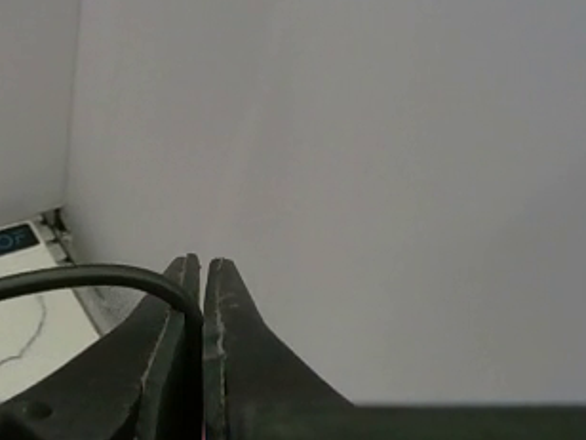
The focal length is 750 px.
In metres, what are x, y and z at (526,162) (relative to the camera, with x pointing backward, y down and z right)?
(-0.335, -0.025, 0.101)

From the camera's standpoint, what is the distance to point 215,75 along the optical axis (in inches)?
19.87

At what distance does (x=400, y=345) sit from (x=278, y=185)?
0.128m

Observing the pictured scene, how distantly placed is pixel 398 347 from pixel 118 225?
35.5cm

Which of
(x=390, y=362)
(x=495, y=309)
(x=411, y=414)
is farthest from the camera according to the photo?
(x=390, y=362)

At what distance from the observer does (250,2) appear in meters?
0.455

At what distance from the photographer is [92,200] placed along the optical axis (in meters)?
0.737

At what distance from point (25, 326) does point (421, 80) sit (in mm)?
476

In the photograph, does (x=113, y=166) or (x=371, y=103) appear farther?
(x=113, y=166)

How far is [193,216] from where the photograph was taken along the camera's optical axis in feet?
1.908

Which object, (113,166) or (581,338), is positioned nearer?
(581,338)

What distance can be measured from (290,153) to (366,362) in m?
0.137

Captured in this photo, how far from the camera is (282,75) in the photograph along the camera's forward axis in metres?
0.449

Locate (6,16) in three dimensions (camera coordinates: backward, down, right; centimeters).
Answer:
(-60.3, -17.2, -24.1)

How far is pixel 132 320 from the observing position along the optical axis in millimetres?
103

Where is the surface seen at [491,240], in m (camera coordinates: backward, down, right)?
(-0.363, 0.010, 0.094)

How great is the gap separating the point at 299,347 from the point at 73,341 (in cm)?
27.4

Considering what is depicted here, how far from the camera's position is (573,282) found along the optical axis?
33.4 cm

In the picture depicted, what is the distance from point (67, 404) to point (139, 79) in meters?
0.544

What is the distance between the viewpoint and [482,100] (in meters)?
0.343

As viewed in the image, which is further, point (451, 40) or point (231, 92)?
point (231, 92)

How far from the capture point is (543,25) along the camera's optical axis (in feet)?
1.013

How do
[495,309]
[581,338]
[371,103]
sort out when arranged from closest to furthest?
[581,338] < [495,309] < [371,103]
